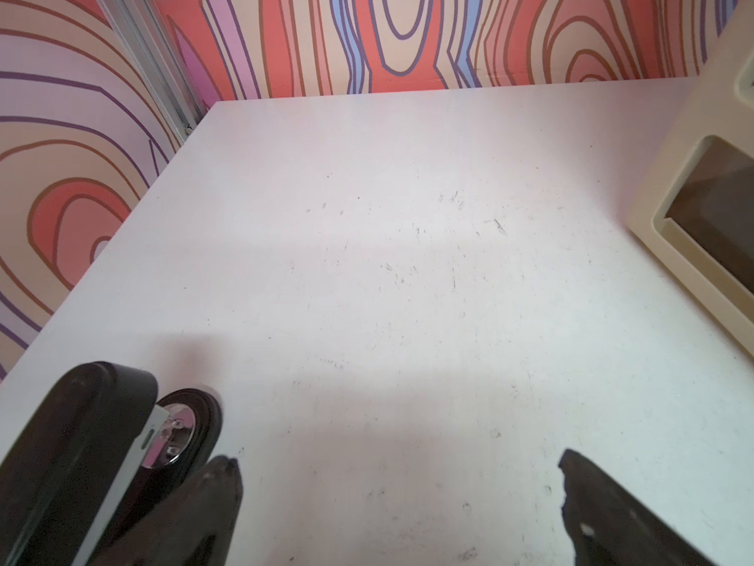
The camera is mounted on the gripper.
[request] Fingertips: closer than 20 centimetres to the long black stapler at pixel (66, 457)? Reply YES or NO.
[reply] YES
